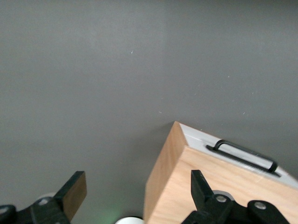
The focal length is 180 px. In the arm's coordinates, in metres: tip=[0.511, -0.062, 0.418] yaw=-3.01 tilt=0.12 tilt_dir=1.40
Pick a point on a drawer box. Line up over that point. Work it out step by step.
Drawer box: pixel (181, 182)
Going straight down, the gripper lands at: (152, 106)
Gap right in the picture ≈ 0.071 m
Gap up in the picture ≈ -0.140 m
Picture right, in the arm's axes = (cos(yaw), sin(yaw)) = (cos(-3.01), sin(-3.01)) = (-0.991, -0.131)
Picture up, in the arm's axes = (-sin(yaw), cos(yaw)) = (0.131, -0.991)
Move = gap right × picture right + gap up × picture up = 0.071 × (-0.991, -0.131) + (-0.140) × (0.131, -0.991) = (-0.089, 0.129) m
Target = tip + move = (0.511, -0.062) + (-0.089, 0.129) = (0.422, 0.067) m
Length of the move = √((-0.089)² + 0.129²) = 0.157 m
Lined up before the move (within 0.02 m)? 0.157 ≥ 0.02, so no
